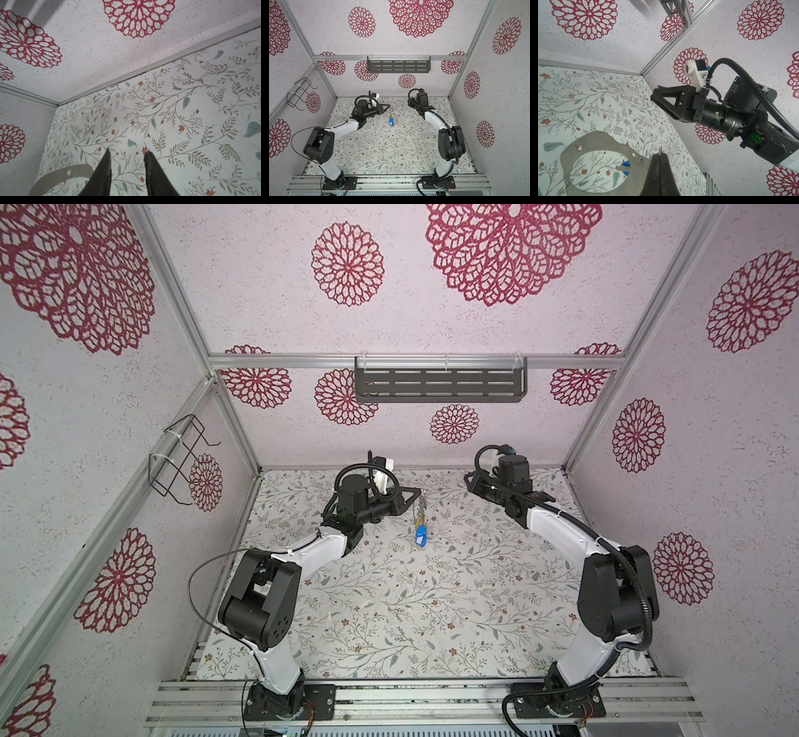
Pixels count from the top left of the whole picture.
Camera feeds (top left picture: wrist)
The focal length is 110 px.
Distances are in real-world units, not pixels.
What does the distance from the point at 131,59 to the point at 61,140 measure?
0.49 m

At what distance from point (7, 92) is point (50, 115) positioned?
0.23 meters

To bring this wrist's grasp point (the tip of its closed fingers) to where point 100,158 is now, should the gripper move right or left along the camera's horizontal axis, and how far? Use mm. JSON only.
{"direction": "left", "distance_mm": 97}

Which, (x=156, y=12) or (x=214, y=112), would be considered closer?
(x=214, y=112)

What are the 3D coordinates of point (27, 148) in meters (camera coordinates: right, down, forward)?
(-0.564, 0.259, 0.595)

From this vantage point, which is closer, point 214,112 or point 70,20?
point 214,112

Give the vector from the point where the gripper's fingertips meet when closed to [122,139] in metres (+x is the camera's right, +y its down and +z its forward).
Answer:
(-0.023, 0.071, 0.248)

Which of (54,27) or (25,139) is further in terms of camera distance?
(25,139)

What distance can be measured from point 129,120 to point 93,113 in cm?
18.9

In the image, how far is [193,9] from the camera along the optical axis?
10.25 inches

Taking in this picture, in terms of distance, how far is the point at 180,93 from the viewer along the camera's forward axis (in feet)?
0.95

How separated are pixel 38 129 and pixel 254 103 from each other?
3.003 feet

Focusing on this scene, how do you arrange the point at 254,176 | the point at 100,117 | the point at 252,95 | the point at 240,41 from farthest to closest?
the point at 100,117 → the point at 240,41 → the point at 252,95 → the point at 254,176

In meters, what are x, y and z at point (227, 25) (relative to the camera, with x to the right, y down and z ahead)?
(0.255, -0.177, 0.287)

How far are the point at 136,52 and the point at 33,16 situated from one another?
29.4 cm

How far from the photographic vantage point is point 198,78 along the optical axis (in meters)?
0.28

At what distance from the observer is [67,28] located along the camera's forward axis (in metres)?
0.30

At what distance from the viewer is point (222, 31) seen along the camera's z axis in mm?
294

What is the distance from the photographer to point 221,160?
20.7 cm

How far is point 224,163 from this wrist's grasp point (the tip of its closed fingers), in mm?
214

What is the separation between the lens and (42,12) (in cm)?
26.9

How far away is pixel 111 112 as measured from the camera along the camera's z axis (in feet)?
1.34

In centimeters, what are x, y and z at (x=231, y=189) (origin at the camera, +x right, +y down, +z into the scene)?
(17.0, 14.4, 19.0)

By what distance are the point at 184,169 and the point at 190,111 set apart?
0.12 meters

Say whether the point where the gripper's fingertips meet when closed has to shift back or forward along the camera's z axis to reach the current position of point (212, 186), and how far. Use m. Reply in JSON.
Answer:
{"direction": "forward", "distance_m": 0.108}

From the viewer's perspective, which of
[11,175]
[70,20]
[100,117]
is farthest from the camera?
[11,175]

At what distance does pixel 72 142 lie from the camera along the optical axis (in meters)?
0.48
